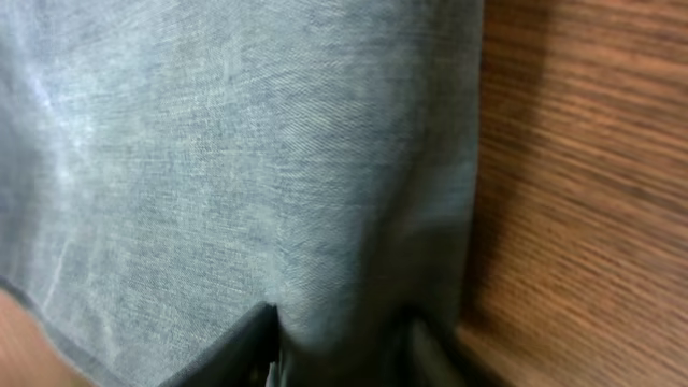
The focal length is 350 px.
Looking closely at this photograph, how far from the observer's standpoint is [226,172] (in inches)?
4.83

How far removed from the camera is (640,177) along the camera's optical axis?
0.074m

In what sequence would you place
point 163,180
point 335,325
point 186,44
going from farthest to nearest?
1. point 163,180
2. point 186,44
3. point 335,325

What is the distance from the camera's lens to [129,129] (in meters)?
0.155

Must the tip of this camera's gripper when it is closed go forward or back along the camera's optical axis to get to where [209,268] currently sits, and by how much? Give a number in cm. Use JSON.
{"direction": "forward", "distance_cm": 4.0}

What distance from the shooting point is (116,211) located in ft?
0.563

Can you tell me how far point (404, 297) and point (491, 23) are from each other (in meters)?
0.072

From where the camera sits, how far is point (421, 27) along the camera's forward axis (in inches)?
3.06

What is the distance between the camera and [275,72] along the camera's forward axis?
9.6 centimetres

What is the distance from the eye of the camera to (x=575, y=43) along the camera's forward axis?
0.077 metres

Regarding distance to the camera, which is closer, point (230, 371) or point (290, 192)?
point (230, 371)

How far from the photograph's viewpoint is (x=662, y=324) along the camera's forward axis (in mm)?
75

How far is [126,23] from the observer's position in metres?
0.142

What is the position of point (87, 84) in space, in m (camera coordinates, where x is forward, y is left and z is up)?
(0.172, 0.126, 0.054)

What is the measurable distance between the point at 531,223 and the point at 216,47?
0.357ft

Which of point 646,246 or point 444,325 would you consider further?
point 444,325

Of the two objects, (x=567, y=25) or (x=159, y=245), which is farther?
(x=159, y=245)

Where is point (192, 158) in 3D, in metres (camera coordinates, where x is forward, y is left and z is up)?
(0.132, 0.056, 0.013)

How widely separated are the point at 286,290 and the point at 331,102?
48mm

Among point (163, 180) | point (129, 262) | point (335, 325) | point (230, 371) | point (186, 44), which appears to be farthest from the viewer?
point (129, 262)

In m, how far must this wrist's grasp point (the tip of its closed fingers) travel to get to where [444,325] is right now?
0.029

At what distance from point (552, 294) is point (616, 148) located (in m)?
0.037

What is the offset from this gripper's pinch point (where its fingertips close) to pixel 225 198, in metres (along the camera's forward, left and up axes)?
(0.030, 0.041, 0.033)

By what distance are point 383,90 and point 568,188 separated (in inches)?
1.93

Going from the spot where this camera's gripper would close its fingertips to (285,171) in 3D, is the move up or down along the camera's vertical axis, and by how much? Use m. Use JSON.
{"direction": "up", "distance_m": 0.040}

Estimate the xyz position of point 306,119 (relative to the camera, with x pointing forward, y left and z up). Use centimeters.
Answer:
(8.8, 0.9, 1.8)

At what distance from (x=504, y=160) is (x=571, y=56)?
0.088 ft
